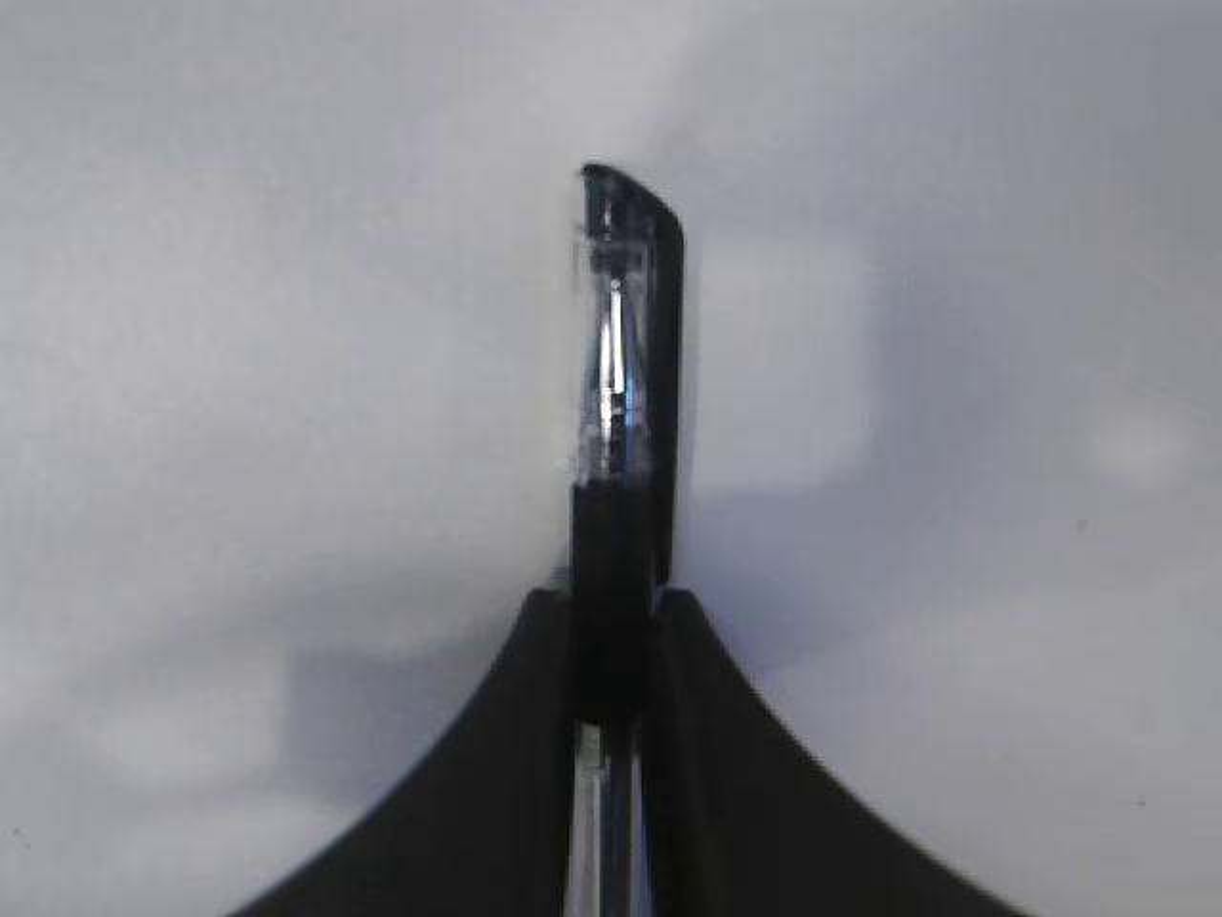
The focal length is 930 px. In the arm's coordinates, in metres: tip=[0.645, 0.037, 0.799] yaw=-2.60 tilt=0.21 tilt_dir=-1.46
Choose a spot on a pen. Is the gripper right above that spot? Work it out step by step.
Pen: pixel (621, 480)
Going straight down, the gripper lands at: (605, 619)
Offset right in the image: about 0.002 m
Offset up in the image: about 0.020 m
Image right, in the arm's axes = (cos(yaw), sin(yaw)) = (cos(-2.60), sin(-2.60)) = (-0.857, -0.516)
Image up, in the arm's axes = (-sin(yaw), cos(yaw)) = (0.516, -0.857)
Move = offset right * image right + offset up * image up = 0.002 * (-0.857, -0.516) + 0.020 * (0.516, -0.857) = (0.009, -0.018) m
Target = tip + move = (0.645, 0.037) + (0.009, -0.018) = (0.654, 0.019) m
Length of the move = sqrt(0.009^2 + (-0.018)^2) = 0.02012 m
Lined up (within 0.02 m)? 0.02012 >= 0.02, so no
